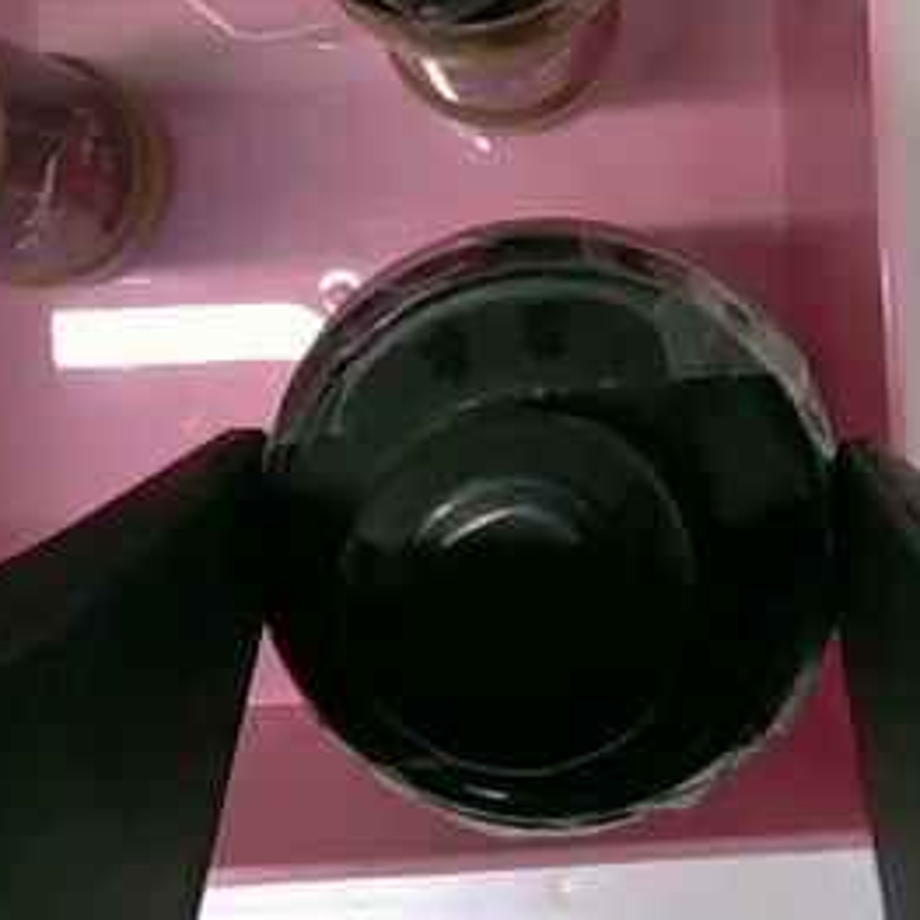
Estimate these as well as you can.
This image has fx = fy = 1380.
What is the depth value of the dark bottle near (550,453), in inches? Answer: The dark bottle near (550,453) sits about 4.5 in away.
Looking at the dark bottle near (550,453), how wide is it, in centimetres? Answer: Approximately 5.1 cm.
